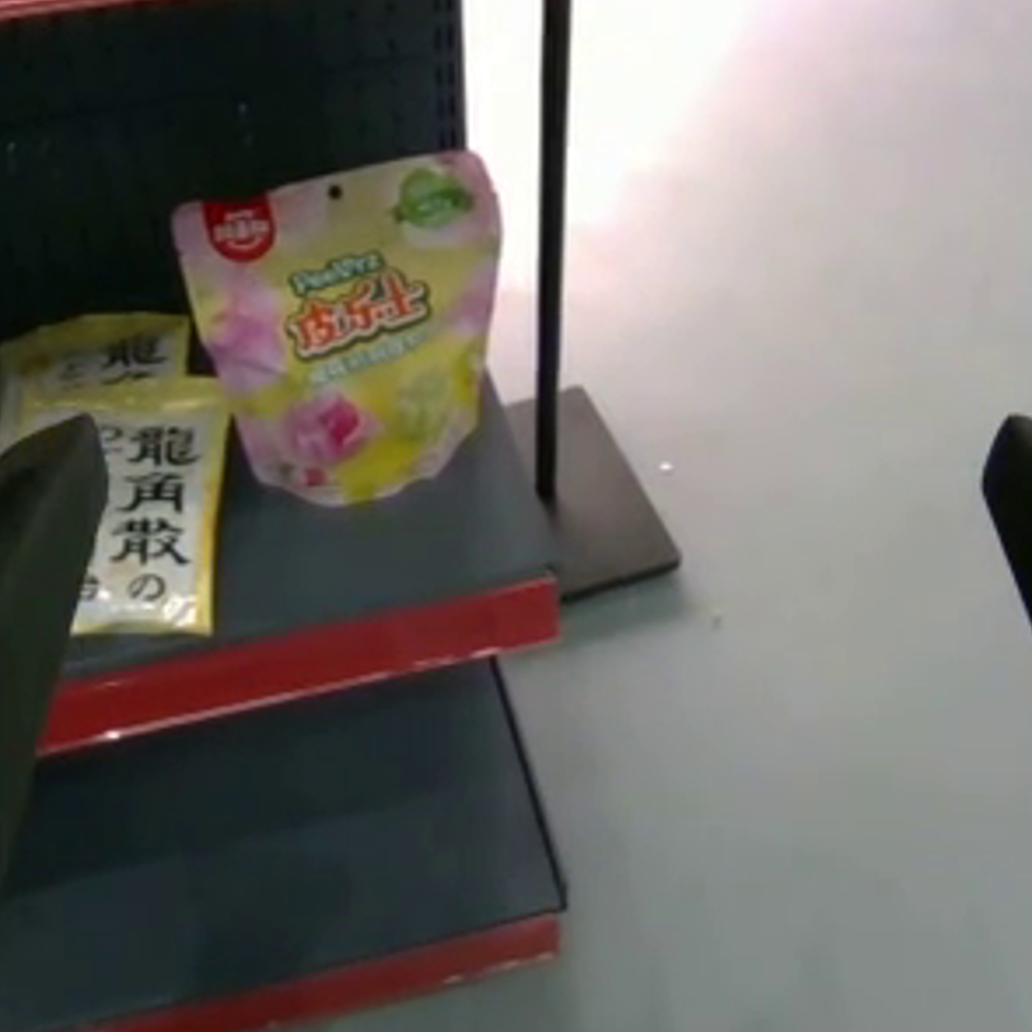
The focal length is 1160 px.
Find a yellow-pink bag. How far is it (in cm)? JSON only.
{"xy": [337, 323], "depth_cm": 63.2}
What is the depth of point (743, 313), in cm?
153.0
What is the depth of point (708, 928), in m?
1.031
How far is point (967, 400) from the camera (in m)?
1.458
